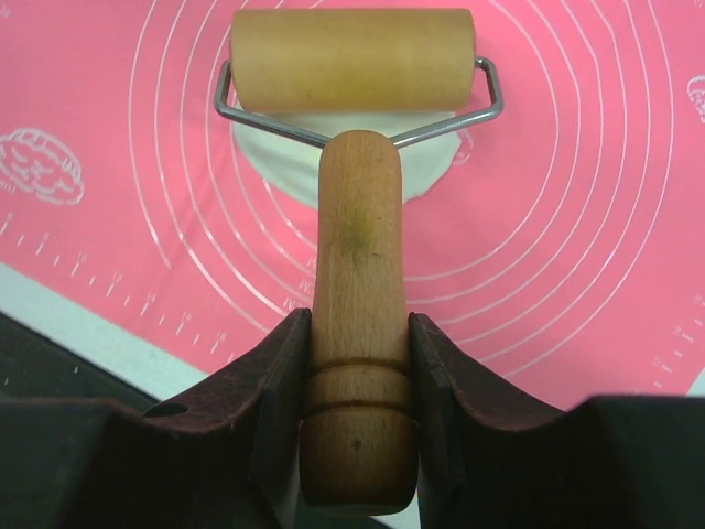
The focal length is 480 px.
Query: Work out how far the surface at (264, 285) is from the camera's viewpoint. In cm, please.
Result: Roughly 23.6 cm
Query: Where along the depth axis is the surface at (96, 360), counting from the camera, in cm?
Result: Roughly 23.9 cm
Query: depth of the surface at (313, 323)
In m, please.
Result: Roughly 0.134 m
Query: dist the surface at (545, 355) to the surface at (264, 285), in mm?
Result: Roughly 146 mm
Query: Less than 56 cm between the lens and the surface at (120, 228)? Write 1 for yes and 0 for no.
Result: 1
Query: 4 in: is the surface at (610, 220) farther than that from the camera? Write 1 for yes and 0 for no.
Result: 1
